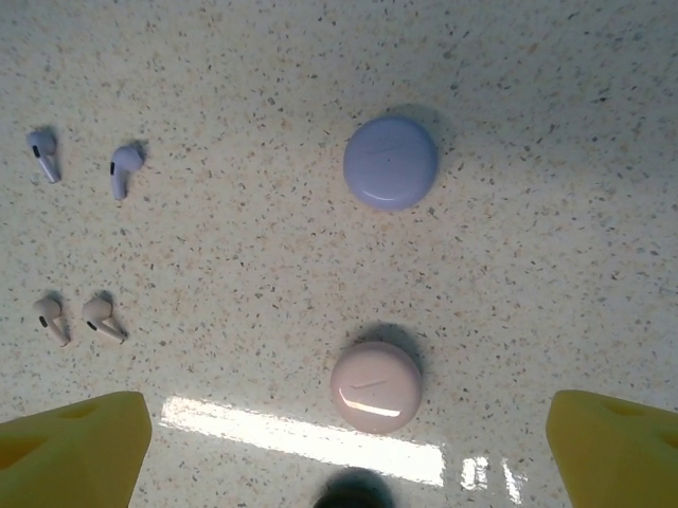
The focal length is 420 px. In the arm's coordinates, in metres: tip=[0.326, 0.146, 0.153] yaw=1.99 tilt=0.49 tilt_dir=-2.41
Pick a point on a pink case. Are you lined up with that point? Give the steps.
Pink case: at (376, 387)
Where the gripper would land: (386, 320)
Offset right in the image ≈ -0.004 m
Offset up in the image ≈ -0.032 m
Image right, in the arm's axes = (cos(yaw), sin(yaw)) = (cos(1.99), sin(1.99)) = (-0.407, 0.913)
Image up, in the arm's axes = (-sin(yaw), cos(yaw)) = (-0.913, -0.407)
Move = offset right × image right + offset up × image up = -0.004 × (-0.407, 0.913) + (-0.032) × (-0.913, -0.407) = (0.031, 0.009) m
New position = tip + move = (0.326, 0.146) + (0.031, 0.009) = (0.357, 0.155) m
Distance to move = √(0.031² + 0.009²) = 0.032 m
Lined up (within 0.02 m)? 0.032 ≥ 0.02, so no
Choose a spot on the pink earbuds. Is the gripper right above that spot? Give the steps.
Pink earbuds: at (103, 318)
Where the gripper would land: (386, 320)
Offset right in the image ≈ -0.176 m
Offset up in the image ≈ 0.000 m
Image right, in the arm's axes = (cos(yaw), sin(yaw)) = (cos(1.99), sin(1.99)) = (-0.407, 0.913)
Image up, in the arm's axes = (-sin(yaw), cos(yaw)) = (-0.913, -0.407)
Move = offset right × image right + offset up × image up = -0.176 × (-0.407, 0.913) + 0.000 × (-0.913, -0.407) = (0.072, -0.161) m
New position = tip + move = (0.326, 0.146) + (0.072, -0.161) = (0.398, -0.015) m
Distance to move = √(0.072² + (-0.161)²) = 0.176 m
Lined up (within 0.02 m)? 0.176 ≥ 0.02, so no
